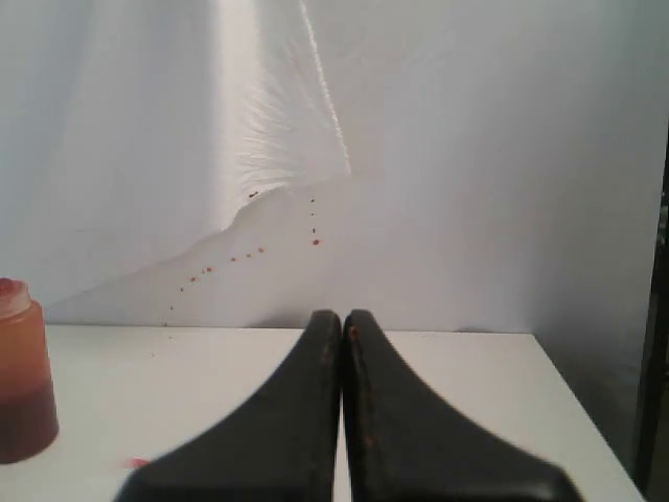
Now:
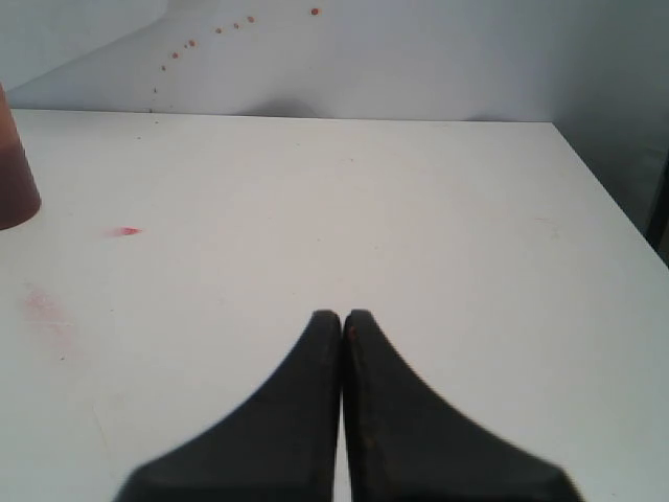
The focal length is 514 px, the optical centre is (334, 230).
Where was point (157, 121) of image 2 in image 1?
[171, 336]
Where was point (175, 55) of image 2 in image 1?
[193, 279]
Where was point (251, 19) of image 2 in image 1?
[261, 249]
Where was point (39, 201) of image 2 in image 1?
[57, 430]
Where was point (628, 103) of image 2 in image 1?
[598, 318]
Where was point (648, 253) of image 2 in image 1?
[629, 483]
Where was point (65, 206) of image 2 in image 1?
[80, 434]
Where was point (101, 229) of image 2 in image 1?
[113, 460]
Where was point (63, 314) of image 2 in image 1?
out of view
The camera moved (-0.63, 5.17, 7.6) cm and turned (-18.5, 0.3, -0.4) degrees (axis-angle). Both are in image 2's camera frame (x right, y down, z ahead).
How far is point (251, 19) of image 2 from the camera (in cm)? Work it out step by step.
Same point in image 1: (261, 249)
Lens distortion: small
Without the rotation = (261, 249) rotated by (18.5, -0.3, 0.4) degrees = (256, 78)
Parallax in y = 78 − 19 = 59 px
Pixels from centre = 78 − 230 = -152 px
Depth = (focal length × move down − pixels from centre × move ahead) ÷ parallax = (514 × 5.17 − (-152) × 7.6) ÷ 59 = (2657.38 − (-1155.2)) ÷ 59 = 3812.58 ÷ 59 = 64.6 cm
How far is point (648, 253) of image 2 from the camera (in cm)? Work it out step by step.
Same point in image 1: (629, 483)
Lens distortion: small
Without the rotation = (629, 483) rotated by (18.5, -0.3, 0.4) degrees = (597, 301)
Parallax in x = 597 − 648 = -51 px
Pixels from centre = 597 − 334 = 263 px
Depth = (focal length × move right − pixels from centre × move ahead) ÷ parallax = (514 × (-0.63) − 263 × 7.6) ÷ (-51) = (-323.82 − 1998.8) ÷ (-51) = -2322.62 ÷ (-51) = 45.5 cm
